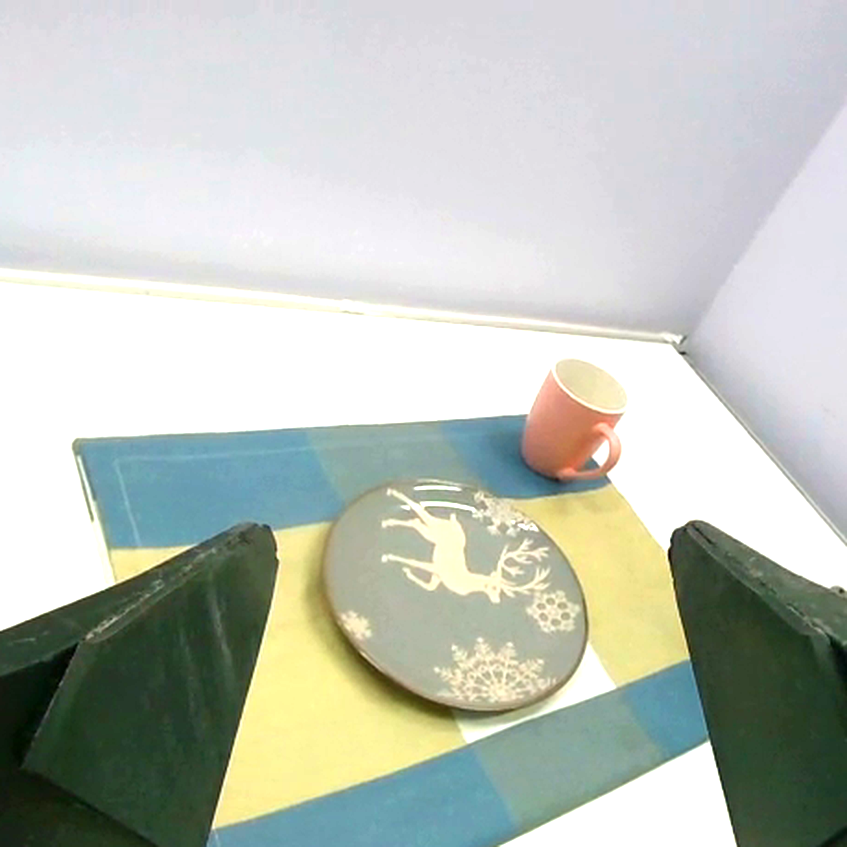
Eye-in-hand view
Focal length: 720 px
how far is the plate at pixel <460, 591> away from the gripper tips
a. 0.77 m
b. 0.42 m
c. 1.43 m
b.
